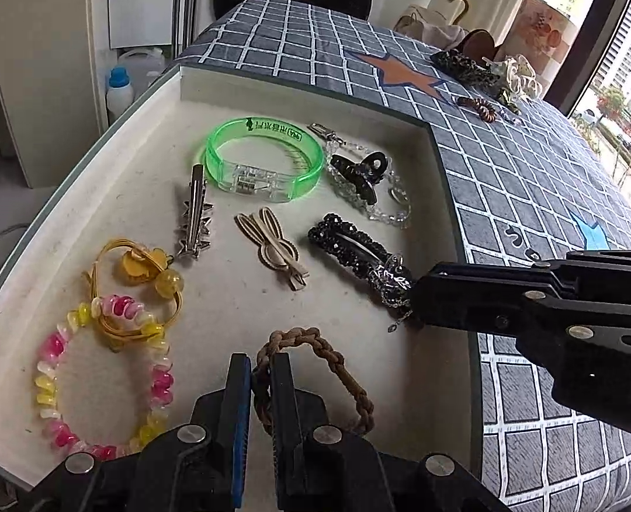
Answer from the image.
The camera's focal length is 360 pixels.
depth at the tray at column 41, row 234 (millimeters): 131
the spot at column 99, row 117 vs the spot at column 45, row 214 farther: spot at column 99, row 117
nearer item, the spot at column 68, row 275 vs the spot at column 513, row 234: spot at column 68, row 275
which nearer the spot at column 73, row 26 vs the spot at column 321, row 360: spot at column 321, row 360
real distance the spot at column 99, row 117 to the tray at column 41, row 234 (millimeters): 830
